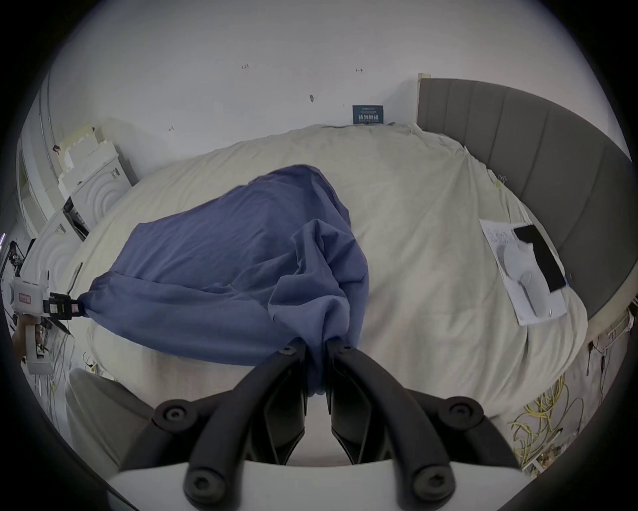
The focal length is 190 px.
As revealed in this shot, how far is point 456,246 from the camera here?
0.798 feet

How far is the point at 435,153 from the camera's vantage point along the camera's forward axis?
0.46m

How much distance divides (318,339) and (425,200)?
1.091 ft

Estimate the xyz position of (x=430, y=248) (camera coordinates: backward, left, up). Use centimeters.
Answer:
(-24.8, -16.3, 1.1)

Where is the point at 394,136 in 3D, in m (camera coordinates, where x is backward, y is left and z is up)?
(-0.585, -0.282, 0.448)

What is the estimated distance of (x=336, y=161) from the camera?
0.47 m

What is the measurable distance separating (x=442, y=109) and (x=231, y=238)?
35.06 inches

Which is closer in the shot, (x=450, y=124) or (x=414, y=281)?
(x=414, y=281)

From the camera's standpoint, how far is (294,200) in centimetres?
32.9

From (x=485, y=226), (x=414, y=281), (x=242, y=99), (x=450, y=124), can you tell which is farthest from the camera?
(x=242, y=99)

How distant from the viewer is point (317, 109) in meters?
0.86

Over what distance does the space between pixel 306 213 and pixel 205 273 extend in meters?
0.19

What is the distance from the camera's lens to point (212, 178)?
538 mm

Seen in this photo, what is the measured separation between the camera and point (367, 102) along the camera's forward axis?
81.2 centimetres

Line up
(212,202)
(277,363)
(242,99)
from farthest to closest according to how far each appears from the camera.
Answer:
(242,99) → (212,202) → (277,363)

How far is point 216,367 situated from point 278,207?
26.7 cm

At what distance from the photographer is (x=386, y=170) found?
404 millimetres

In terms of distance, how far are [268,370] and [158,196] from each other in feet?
2.75

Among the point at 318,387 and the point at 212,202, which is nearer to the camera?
the point at 318,387

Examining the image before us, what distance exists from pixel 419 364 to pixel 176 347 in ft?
0.92

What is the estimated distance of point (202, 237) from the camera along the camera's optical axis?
1.030 ft

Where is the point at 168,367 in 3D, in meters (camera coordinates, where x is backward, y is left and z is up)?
(-0.174, 0.208, -0.152)

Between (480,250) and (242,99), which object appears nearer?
(480,250)
